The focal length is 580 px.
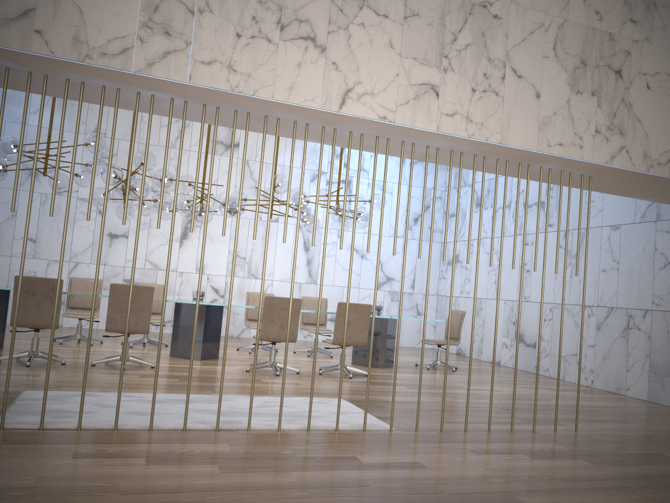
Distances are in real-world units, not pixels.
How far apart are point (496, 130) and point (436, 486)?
2956 mm

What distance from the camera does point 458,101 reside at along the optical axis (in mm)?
4851

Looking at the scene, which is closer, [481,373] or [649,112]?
[649,112]

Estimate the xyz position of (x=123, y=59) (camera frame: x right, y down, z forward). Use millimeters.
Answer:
(-1449, -1319, 3985)

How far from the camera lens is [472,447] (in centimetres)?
456

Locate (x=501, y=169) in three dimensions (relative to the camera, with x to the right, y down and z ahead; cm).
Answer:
(170, -83, 592)

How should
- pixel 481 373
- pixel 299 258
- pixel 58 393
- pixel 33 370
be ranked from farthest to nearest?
1. pixel 299 258
2. pixel 481 373
3. pixel 33 370
4. pixel 58 393

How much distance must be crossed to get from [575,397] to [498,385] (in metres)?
1.03

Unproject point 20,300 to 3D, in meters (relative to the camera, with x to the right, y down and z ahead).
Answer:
(-3.53, 0.55, 6.51)

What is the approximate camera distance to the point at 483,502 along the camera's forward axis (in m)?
3.31

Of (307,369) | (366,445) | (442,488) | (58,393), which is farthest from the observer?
(307,369)

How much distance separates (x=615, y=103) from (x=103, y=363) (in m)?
6.36

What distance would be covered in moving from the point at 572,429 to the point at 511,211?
6385 mm

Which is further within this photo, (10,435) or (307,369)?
(307,369)

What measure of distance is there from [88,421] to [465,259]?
976cm

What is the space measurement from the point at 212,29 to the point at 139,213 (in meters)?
1.43

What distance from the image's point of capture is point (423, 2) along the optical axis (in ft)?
15.7

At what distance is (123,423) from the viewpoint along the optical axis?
4247 mm

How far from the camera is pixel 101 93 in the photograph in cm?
456

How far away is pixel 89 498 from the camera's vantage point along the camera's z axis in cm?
285

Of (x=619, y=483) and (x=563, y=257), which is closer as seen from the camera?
(x=619, y=483)

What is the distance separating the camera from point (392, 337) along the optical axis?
9299 millimetres

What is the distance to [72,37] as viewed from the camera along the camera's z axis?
12.7ft
